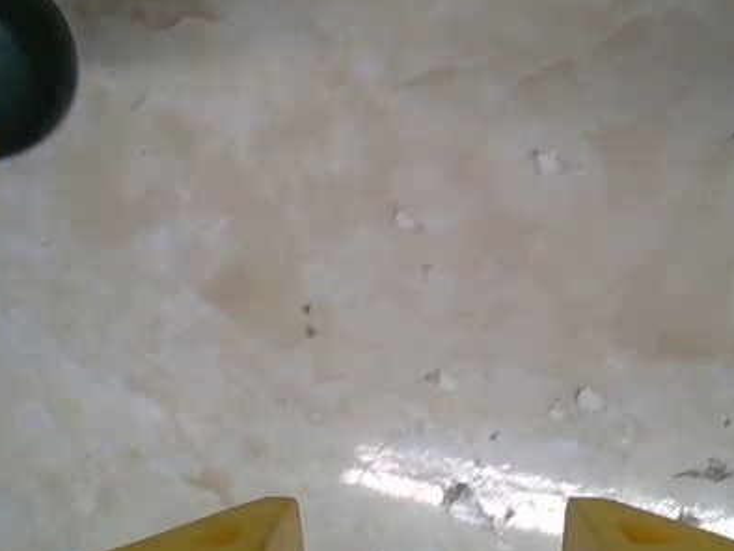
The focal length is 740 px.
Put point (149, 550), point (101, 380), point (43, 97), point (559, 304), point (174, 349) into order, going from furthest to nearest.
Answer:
point (101, 380) > point (174, 349) > point (559, 304) > point (43, 97) > point (149, 550)

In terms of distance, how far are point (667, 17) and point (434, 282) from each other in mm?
106

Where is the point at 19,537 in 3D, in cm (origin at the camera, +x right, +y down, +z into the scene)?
(-16.5, 12.5, 36.5)

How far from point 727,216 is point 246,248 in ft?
0.547

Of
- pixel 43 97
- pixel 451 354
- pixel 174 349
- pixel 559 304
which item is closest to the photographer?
pixel 43 97

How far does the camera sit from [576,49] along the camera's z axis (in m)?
0.209

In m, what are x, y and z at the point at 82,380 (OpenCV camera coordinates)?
(-0.123, 0.046, 0.331)

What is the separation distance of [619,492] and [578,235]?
7.9 cm

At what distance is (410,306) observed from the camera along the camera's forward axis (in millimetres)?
246

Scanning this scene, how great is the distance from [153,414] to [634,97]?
0.224 meters

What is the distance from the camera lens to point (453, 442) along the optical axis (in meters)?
0.243

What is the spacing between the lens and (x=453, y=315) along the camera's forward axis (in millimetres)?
238

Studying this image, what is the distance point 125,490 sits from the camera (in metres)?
0.325

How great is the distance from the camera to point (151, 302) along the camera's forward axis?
12.03 inches

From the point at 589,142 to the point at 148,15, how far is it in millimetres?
182

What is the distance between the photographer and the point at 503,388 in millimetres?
232

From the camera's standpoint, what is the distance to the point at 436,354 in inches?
9.55

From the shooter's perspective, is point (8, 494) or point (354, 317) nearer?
point (354, 317)

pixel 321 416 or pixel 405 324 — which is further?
pixel 321 416

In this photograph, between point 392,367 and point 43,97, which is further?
point 392,367

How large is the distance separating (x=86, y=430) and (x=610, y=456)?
228 mm

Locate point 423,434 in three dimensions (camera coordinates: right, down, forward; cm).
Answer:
(1.9, 5.4, 24.8)

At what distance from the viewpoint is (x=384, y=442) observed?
0.256 meters
